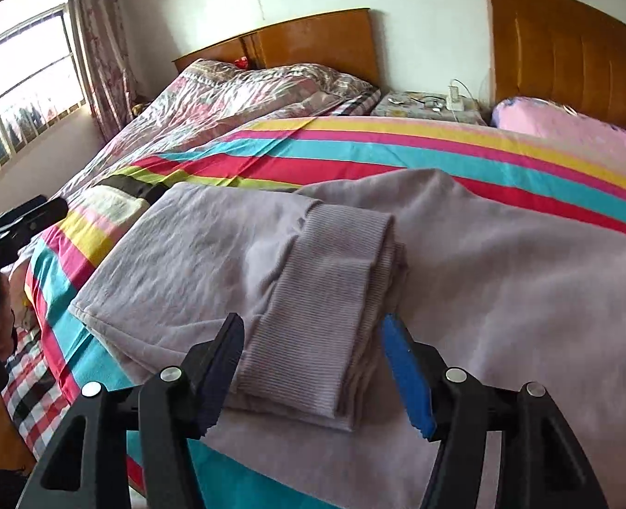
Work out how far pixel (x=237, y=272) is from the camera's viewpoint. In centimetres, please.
The depth is 22.2 cm.
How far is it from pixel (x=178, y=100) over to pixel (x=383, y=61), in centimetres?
Somewhere around 124.2 cm.
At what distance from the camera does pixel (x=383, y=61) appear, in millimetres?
It's 1268 mm away.
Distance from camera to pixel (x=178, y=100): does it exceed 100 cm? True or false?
true
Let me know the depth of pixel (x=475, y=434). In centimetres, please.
Close to 5.0 cm.
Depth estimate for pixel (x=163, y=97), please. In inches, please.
That's 57.4 in.
